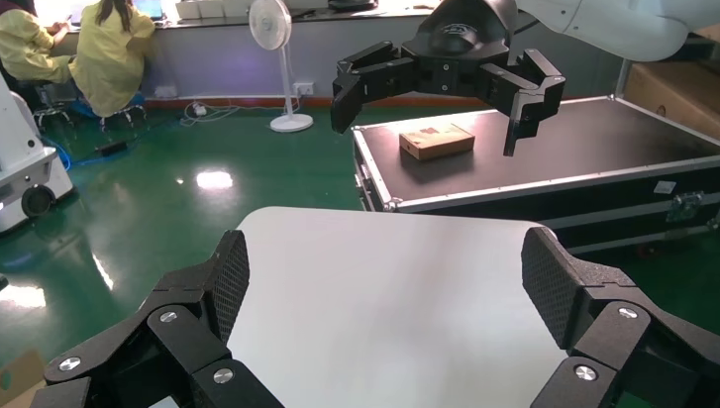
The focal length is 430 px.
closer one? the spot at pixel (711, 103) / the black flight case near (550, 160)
The black flight case near (550, 160).
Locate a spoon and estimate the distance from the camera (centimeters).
The camera can't see the spoon from here.
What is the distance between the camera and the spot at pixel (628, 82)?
Estimated at 231.0 cm.
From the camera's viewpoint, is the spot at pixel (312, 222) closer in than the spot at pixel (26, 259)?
yes
